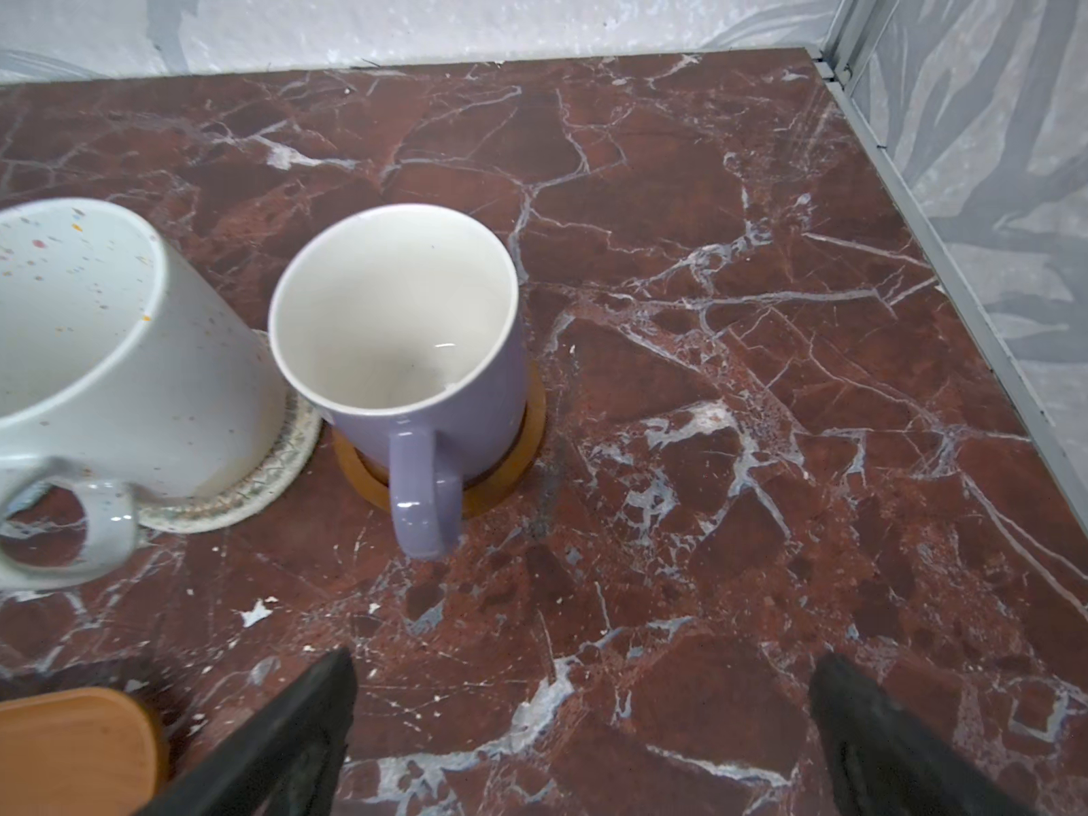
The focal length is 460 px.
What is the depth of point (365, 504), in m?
0.23
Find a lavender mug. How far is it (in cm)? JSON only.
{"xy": [392, 318], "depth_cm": 20.4}
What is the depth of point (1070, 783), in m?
0.19
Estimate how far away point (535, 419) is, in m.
0.24
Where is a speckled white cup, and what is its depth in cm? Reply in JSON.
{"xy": [115, 389], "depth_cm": 14.7}
